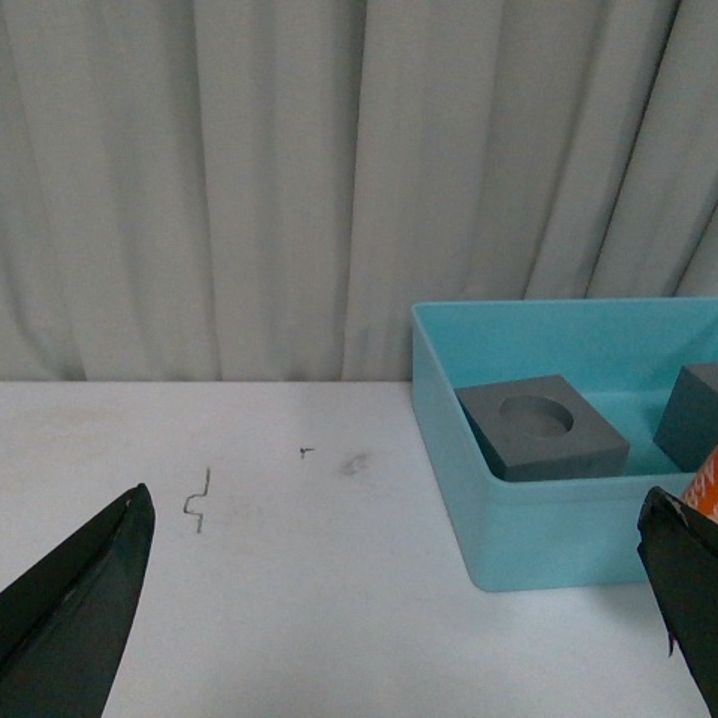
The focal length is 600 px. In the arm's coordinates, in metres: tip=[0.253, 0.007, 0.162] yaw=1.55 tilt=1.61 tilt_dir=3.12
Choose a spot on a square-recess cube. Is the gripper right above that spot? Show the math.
Square-recess cube: at (537, 433)
Spot straight below the gripper: below the picture
Gap right in the picture: about 0.144 m
Gap up in the picture: about 0.268 m
Picture right, in the arm's axes = (cos(yaw), sin(yaw)) = (cos(1.55), sin(1.55)) = (0.021, 1.000)
Picture up, in the arm's axes = (-sin(yaw), cos(yaw)) = (-1.000, 0.021)
Move = gap right * picture right + gap up * picture up = 0.144 * (0.021, 1.000) + 0.268 * (-1.000, 0.021) = (-0.265, 0.150) m
New position = tip + move = (0.253, 0.007) + (-0.265, 0.150) = (-0.012, 0.157) m
Distance to move = sqrt((-0.265)^2 + 0.150^2) = 0.305 m
Lined up (within 0.02 m)? 0.305 >= 0.02, so no
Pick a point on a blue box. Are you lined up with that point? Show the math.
Blue box: at (561, 531)
Spot straight below the gripper: below the picture
Gap right in the picture: about 0.137 m
Gap up in the picture: about 0.189 m
Picture right, in the arm's axes = (cos(yaw), sin(yaw)) = (cos(1.55), sin(1.55)) = (0.021, 1.000)
Picture up, in the arm's axes = (-sin(yaw), cos(yaw)) = (-1.000, 0.021)
Move = gap right * picture right + gap up * picture up = 0.137 * (0.021, 1.000) + 0.189 * (-1.000, 0.021) = (-0.186, 0.141) m
New position = tip + move = (0.253, 0.007) + (-0.186, 0.141) = (0.067, 0.148) m
Distance to move = sqrt((-0.186)^2 + 0.141^2) = 0.233 m
Lined up (within 0.02 m)? 0.233 >= 0.02, so no
